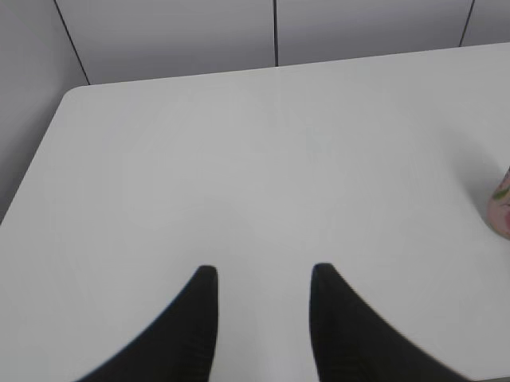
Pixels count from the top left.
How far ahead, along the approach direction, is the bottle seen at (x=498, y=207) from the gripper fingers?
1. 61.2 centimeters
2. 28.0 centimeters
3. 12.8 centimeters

2. 28.0 centimeters

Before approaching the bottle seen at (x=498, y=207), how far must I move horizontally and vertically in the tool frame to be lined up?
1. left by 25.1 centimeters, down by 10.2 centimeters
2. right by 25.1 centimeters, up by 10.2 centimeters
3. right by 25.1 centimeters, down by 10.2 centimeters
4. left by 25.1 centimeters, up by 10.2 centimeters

3. right by 25.1 centimeters, down by 10.2 centimeters

